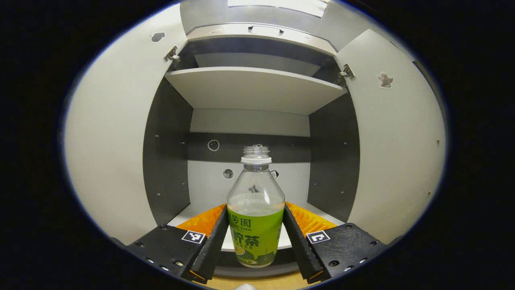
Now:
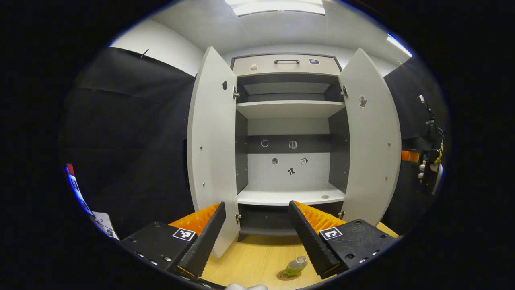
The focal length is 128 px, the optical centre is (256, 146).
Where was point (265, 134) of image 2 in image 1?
[216, 132]
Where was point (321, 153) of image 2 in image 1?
[298, 163]
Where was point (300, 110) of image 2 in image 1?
[275, 94]
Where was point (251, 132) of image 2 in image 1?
[195, 128]
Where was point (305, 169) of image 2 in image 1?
[275, 186]
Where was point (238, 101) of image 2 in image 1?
[174, 68]
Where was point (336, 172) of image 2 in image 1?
[320, 189]
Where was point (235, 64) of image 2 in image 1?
[195, 30]
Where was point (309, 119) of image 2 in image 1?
[283, 113]
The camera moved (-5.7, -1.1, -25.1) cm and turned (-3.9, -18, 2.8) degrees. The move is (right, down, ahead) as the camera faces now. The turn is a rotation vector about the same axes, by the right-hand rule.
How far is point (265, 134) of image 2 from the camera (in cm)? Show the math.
In image 1: (216, 132)
Lens distortion: small
Without the rotation = (216, 132) rotated by (3.9, 18, -2.8) degrees = (256, 125)
Disparity in x = 256 - 265 = -9 px, too small to triangulate
Depth by eye ≈ 71.7 cm
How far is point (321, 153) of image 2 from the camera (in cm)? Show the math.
In image 1: (298, 163)
Lens distortion: too large to triangulate
Depth by eye ≈ 66.4 cm
